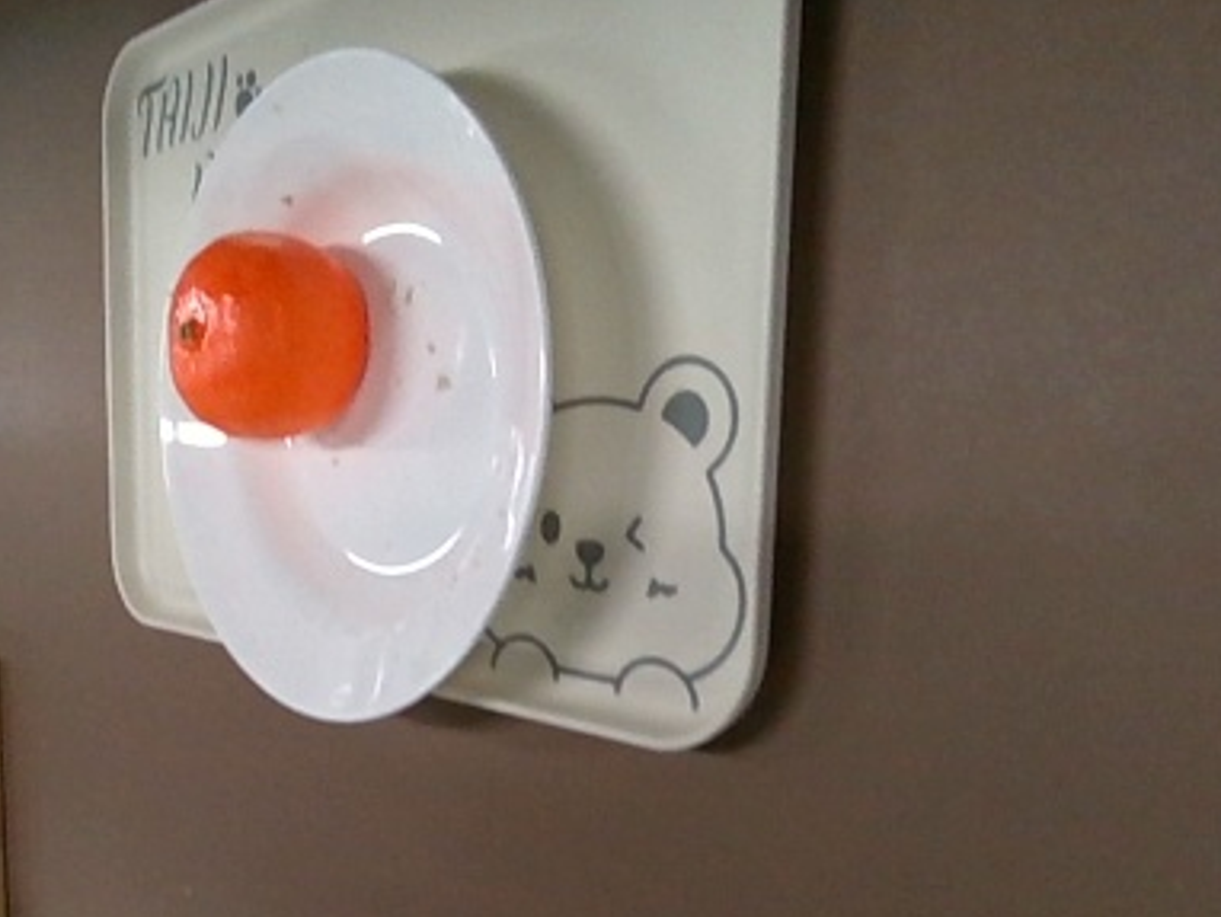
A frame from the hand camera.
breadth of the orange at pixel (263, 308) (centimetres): 6.9
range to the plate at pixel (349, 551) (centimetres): 47.9
